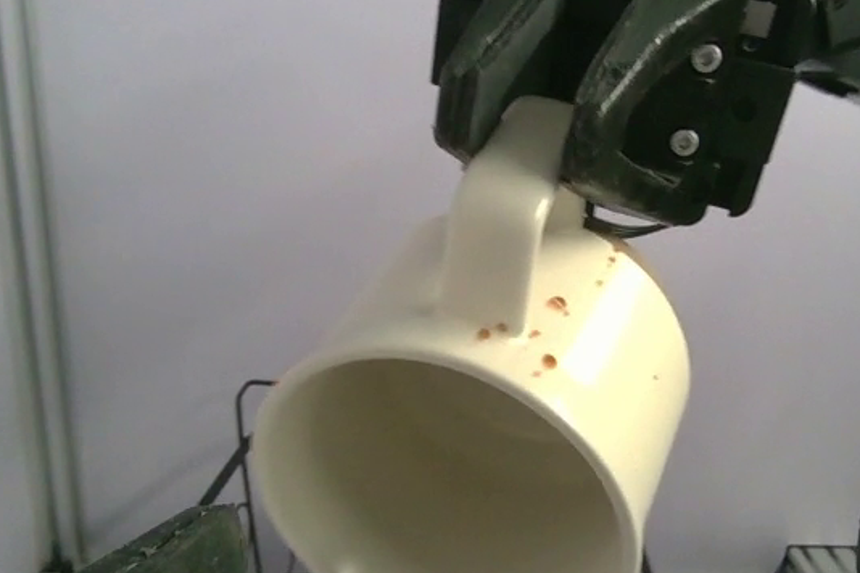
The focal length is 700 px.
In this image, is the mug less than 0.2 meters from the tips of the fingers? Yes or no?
yes
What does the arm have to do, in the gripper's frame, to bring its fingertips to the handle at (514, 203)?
0.006 meters left, 0.033 meters up, 0.047 meters forward
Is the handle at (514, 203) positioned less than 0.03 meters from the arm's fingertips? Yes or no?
no
